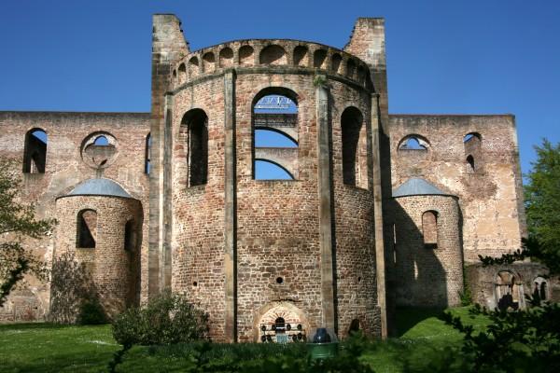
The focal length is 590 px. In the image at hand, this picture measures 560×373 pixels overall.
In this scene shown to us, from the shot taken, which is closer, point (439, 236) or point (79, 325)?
point (79, 325)

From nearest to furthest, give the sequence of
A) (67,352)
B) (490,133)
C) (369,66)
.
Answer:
1. (67,352)
2. (369,66)
3. (490,133)

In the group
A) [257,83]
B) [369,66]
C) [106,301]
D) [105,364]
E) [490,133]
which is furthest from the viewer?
[490,133]

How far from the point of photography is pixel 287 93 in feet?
53.8

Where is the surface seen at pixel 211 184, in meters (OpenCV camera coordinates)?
(-1.85, -0.06, 15.98)

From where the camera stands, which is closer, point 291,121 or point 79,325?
point 79,325

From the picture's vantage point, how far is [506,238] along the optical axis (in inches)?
1204

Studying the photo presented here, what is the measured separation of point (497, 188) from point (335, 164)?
17.8m

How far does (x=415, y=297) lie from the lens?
26703mm

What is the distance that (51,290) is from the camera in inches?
956

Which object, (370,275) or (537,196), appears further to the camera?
(537,196)

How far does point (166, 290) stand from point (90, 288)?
8.82m

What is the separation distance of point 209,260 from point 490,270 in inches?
608

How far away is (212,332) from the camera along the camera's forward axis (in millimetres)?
15266

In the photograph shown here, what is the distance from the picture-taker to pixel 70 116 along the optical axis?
2967cm

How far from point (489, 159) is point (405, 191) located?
20.7 feet

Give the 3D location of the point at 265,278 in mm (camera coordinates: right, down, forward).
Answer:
(-370, 2354, 15219)

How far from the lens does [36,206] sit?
28.5 meters

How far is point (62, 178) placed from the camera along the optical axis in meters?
28.9

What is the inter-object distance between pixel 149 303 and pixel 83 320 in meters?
8.89

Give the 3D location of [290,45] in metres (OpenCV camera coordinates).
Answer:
(0.30, -3.89, 16.34)

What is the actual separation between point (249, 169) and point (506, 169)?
19.9 meters

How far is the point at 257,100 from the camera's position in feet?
53.5
